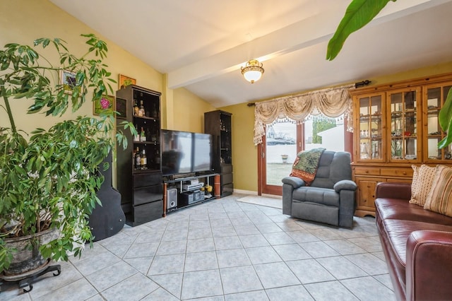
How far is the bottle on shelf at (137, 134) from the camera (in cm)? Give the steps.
Opposite edges: (136, 124), (136, 141)
Physical size ~ 26.9 cm
Size in the image = 141 - 124 = 17 px
Focal length ~ 190 px
Distance = focal length * physical size / size in the image = 190 * 26.9 / 17 = 300.6 cm
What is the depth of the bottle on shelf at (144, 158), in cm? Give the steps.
Opposite edges: (143, 148), (143, 169)
Physical size ~ 34.4 cm
Size in the image = 169 - 148 = 21 px
Distance = focal length * physical size / size in the image = 190 * 34.4 / 21 = 311.2 cm
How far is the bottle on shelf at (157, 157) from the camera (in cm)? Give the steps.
Opposite edges: (157, 149), (157, 163)
Physical size ~ 23.5 cm
Size in the image = 163 - 149 = 14 px
Distance = focal length * physical size / size in the image = 190 * 23.5 / 14 = 318.9 cm
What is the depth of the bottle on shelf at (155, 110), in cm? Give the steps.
Opposite edges: (155, 104), (154, 118)
Physical size ~ 24.7 cm
Size in the image = sqrt((155 - 154)**2 + (118 - 104)**2) = 14 px
Distance = focal length * physical size / size in the image = 190 * 24.7 / 14 = 335.2 cm
